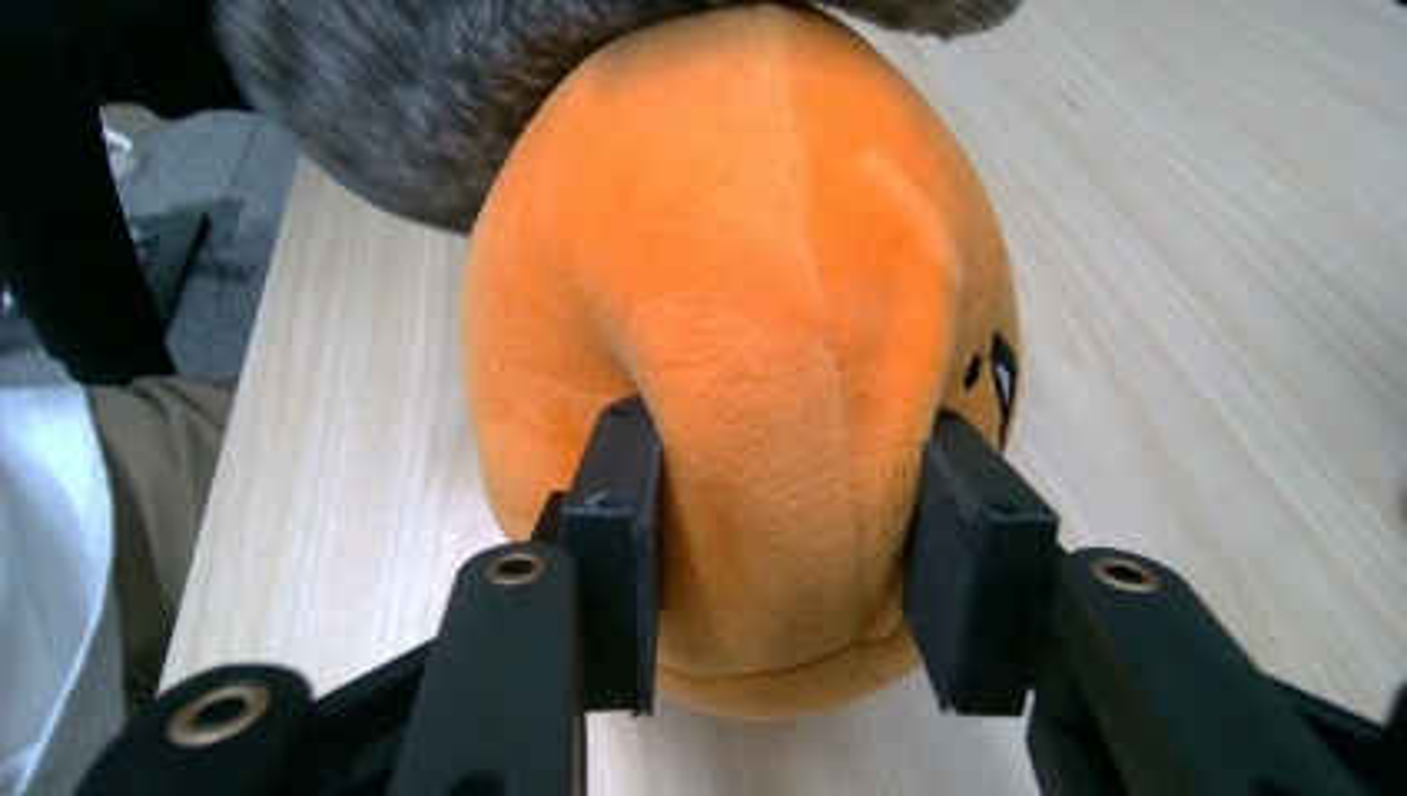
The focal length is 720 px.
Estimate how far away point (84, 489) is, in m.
0.268
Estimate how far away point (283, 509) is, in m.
0.189
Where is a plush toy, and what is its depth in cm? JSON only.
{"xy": [741, 253], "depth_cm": 8.4}
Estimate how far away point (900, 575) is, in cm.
9.1
